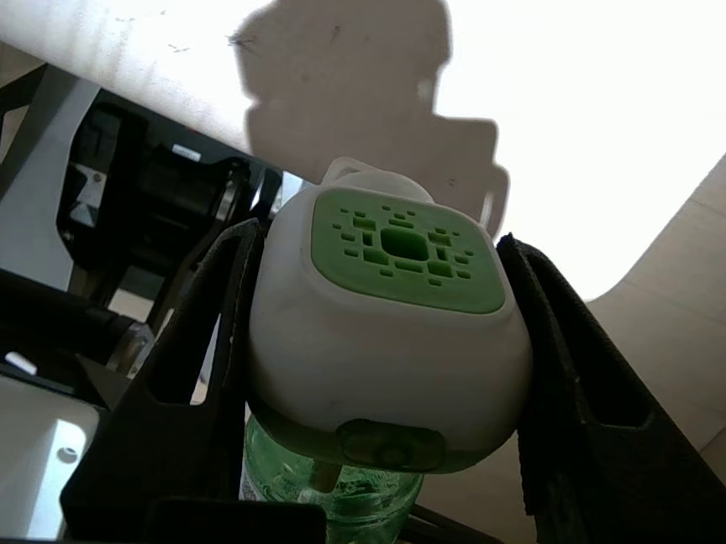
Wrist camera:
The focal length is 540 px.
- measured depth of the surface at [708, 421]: 132.7 centimetres
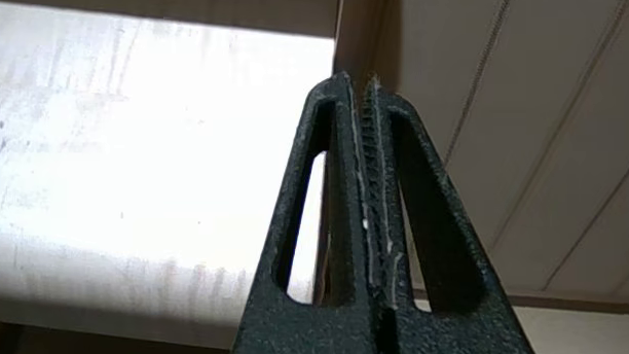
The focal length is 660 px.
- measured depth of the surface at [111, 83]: 44.0 centimetres
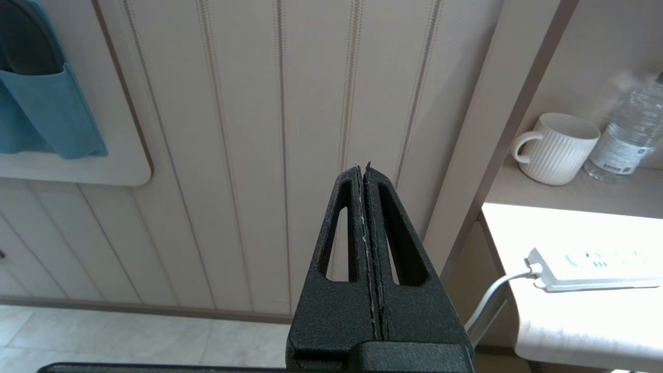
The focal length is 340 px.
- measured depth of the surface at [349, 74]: 54.4 centimetres
